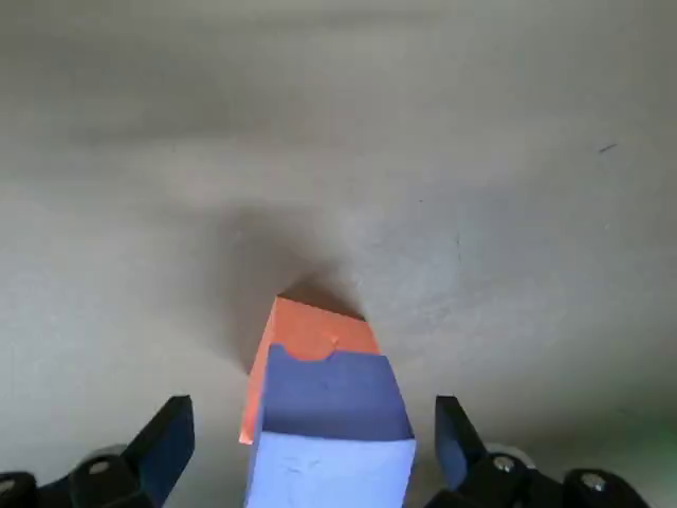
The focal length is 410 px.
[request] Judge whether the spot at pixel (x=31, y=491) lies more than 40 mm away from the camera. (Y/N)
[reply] Y
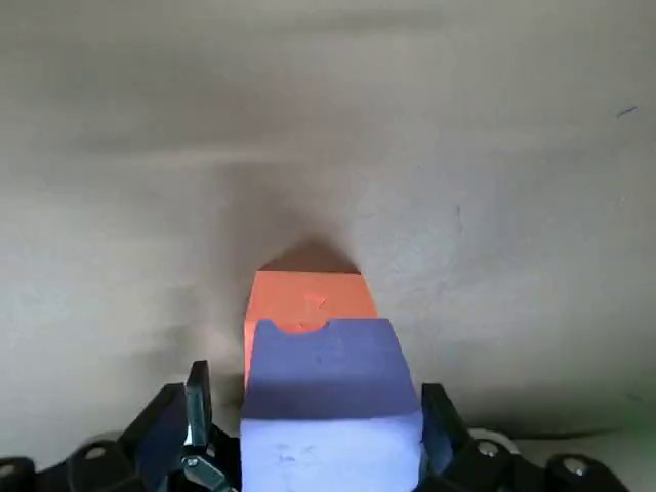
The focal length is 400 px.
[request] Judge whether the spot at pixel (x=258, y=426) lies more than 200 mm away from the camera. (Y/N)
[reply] N
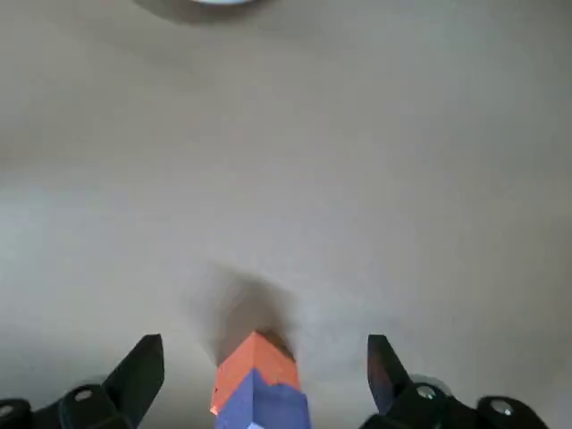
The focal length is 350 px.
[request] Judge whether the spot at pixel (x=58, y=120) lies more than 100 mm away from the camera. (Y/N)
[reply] Y
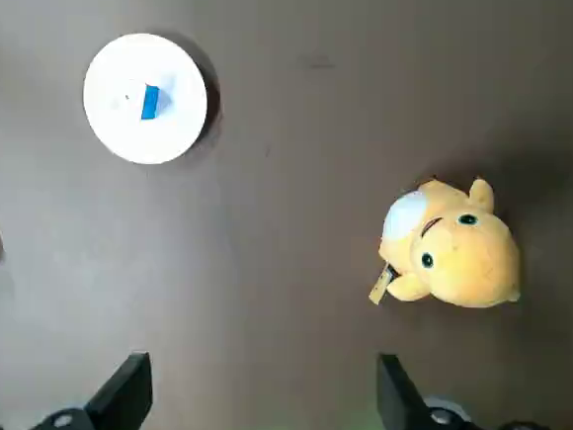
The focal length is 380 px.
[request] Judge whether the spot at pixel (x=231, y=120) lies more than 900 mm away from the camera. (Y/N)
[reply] N
